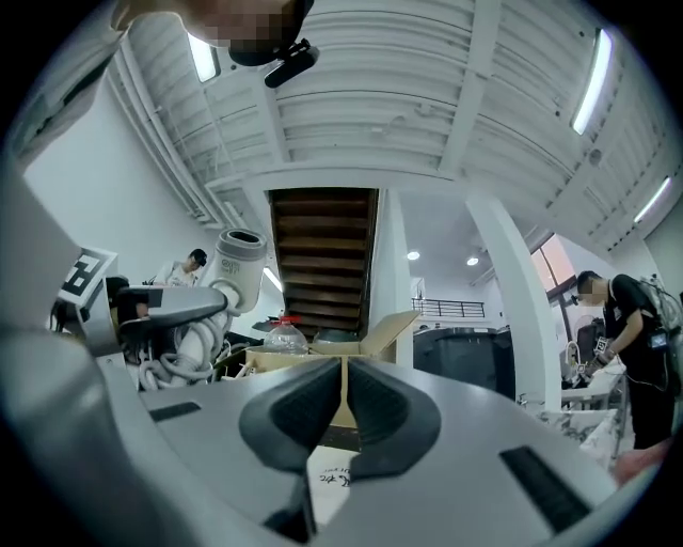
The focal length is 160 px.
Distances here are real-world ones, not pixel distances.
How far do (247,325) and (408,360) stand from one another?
3505mm

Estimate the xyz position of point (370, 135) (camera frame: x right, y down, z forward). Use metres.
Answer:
(0.244, -1.340, 1.222)

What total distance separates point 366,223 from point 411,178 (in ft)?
2.316

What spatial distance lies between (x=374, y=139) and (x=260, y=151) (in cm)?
118.4

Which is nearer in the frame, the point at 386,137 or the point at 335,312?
the point at 386,137

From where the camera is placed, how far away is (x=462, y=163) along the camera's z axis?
4.097 ft

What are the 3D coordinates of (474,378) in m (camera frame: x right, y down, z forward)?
(0.766, 0.604, 0.703)

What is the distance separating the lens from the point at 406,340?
79.9cm

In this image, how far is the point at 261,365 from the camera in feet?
1.884

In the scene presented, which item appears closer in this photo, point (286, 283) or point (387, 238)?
point (387, 238)

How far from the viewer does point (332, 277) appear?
7.389ft

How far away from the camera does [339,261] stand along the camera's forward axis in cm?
211.1

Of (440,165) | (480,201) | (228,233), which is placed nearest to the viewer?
(228,233)

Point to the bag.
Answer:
(332,475)

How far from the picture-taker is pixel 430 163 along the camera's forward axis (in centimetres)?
137.8

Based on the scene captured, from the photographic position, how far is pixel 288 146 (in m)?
1.352

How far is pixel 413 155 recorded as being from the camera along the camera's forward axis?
1.337m

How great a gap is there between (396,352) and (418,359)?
0.811 feet
